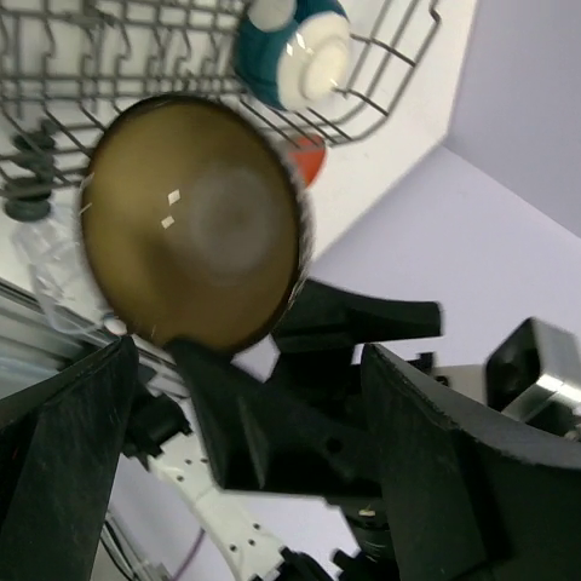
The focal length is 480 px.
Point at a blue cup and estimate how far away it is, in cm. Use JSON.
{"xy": [291, 49], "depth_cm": 39.6}
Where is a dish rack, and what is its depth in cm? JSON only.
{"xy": [39, 73], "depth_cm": 33.0}
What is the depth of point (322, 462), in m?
0.20
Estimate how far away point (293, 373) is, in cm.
27.7
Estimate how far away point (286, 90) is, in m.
0.42
